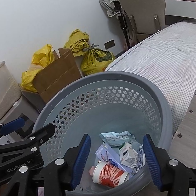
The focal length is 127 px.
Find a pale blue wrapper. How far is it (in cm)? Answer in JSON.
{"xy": [116, 136], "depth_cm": 39.7}
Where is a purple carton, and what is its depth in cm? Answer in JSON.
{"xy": [107, 155], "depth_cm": 35.5}
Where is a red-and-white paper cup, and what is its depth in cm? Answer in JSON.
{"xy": [110, 175], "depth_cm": 28.5}
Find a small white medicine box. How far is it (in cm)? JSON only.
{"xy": [127, 153], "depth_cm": 33.8}
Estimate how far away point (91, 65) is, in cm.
121.1
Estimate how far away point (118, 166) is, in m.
0.332
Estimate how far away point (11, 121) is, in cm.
16.4
